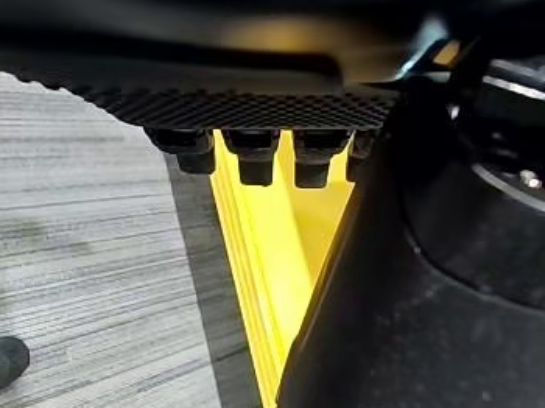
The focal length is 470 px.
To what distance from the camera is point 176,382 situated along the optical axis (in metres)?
0.70

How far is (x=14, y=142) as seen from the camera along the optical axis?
2.085ft

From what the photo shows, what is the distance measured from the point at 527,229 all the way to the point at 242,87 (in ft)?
0.15

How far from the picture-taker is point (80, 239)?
65.8 cm

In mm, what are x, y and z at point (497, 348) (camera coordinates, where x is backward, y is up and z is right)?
(-68, -22, 34)

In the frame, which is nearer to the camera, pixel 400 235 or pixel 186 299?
pixel 400 235

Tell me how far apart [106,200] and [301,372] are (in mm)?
651

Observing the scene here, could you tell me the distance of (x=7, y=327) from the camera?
58.9 centimetres

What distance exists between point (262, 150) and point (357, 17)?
0.06m

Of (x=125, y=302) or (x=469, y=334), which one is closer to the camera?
(x=469, y=334)

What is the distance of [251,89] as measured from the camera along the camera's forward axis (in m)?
0.07

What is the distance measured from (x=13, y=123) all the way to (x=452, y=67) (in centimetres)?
68.6

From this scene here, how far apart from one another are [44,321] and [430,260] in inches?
25.37

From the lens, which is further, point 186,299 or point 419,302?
point 186,299

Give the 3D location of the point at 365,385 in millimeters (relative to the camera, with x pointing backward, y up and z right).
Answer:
(-78, -30, 16)

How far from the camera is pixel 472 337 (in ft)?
0.23

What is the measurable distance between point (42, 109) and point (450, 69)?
0.70m

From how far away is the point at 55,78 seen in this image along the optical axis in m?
0.07

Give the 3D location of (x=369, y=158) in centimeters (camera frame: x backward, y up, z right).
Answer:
(-7.4, 0.7, 1.6)

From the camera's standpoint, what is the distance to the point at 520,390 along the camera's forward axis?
0.228 ft

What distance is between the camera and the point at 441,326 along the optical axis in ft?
0.23
